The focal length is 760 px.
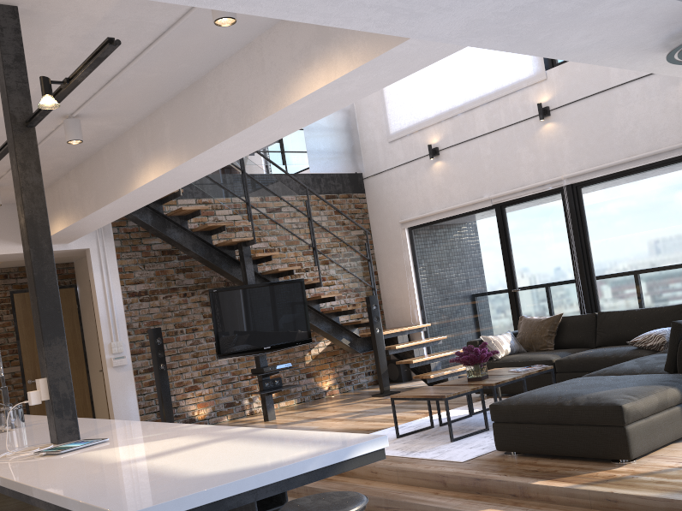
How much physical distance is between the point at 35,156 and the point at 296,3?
167 cm

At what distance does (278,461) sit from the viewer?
212 centimetres

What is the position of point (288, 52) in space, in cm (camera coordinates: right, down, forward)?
(-28, -107, 407)

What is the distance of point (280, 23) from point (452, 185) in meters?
5.55

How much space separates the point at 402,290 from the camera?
10260 millimetres

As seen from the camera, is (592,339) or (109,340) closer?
(592,339)

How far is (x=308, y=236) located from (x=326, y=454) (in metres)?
6.76

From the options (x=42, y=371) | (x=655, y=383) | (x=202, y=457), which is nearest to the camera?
(x=202, y=457)

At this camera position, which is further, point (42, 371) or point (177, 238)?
point (177, 238)

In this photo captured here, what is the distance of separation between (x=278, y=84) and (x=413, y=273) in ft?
20.3

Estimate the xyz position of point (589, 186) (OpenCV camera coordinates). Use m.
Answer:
(2.62, -0.73, 7.93)

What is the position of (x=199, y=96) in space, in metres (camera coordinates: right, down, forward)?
(-0.89, -1.00, 4.87)

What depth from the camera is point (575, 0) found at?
105 inches

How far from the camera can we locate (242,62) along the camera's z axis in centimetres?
444

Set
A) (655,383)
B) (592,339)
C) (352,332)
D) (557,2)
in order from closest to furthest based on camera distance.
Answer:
(557,2)
(655,383)
(592,339)
(352,332)

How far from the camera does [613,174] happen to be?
7669mm

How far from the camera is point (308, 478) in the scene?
2.09 metres

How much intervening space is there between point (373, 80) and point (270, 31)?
710 mm

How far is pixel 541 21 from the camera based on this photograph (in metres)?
2.85

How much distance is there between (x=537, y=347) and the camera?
25.0 feet

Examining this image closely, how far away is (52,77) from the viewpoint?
4470mm

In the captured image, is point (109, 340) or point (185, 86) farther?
point (109, 340)

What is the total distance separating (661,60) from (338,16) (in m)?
1.91
